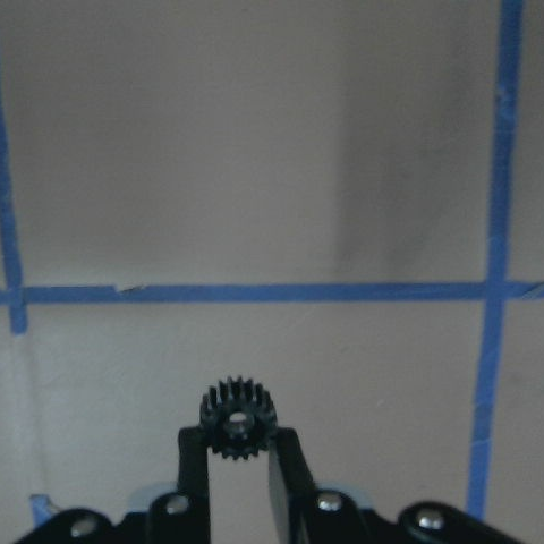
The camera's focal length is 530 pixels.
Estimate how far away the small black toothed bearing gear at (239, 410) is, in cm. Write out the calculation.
Physical span ≈ 2.5 cm
Endpoints: (239, 377), (239, 457)
Span in pixels = 457 − 377 = 80 px
Distance from the camera = focal length × physical span ÷ span in pixels = 530 × 2.5 ÷ 80 = 16.6 cm
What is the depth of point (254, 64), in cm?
24.8
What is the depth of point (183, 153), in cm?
26.0
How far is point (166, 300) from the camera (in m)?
0.277
